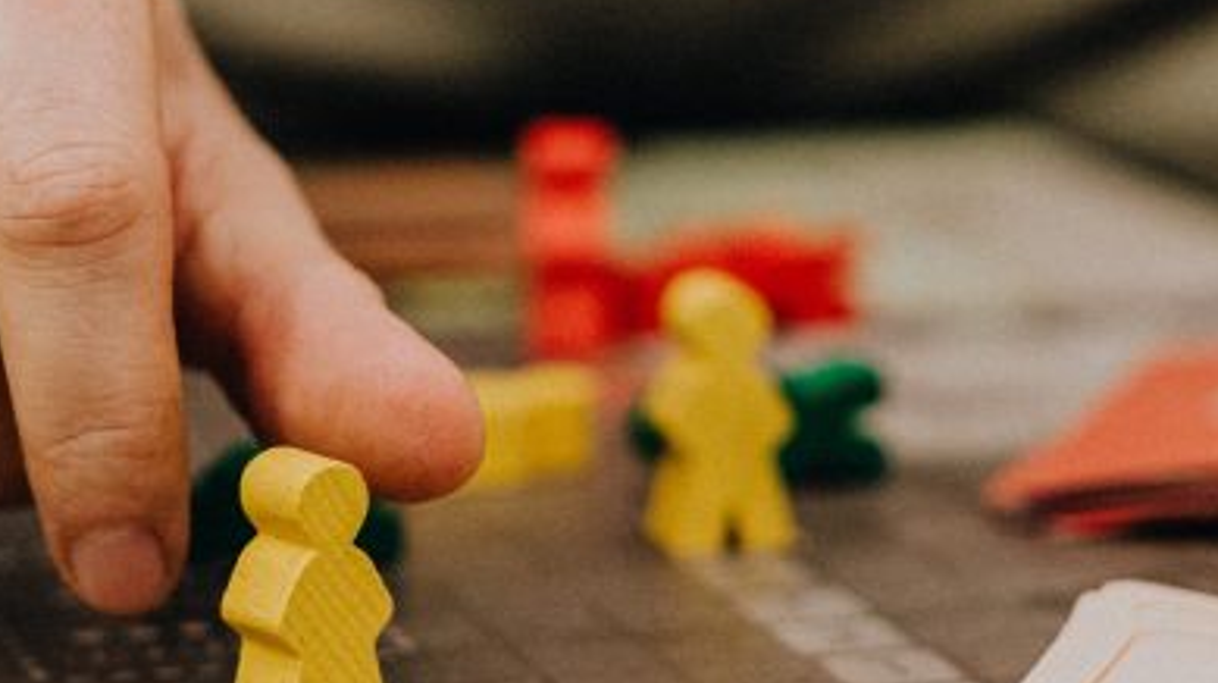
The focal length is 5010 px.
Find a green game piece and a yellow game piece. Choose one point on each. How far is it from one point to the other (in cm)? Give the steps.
Green game piece: at (812, 424), depth ≈ 57.6 cm
Yellow game piece: at (305, 618), depth ≈ 48.3 cm
Offset across the image ≈ 5.8 cm
Depth offset = 57.6 - 48.3 = 9.3 cm
Straight-line distance = sqrt(offset across the image^2 + depth offset^2) = sqrt(5.8^2 + 9.3^2) = 11.0 cm
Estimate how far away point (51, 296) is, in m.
0.493
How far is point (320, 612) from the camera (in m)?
0.485
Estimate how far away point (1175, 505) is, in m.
0.564
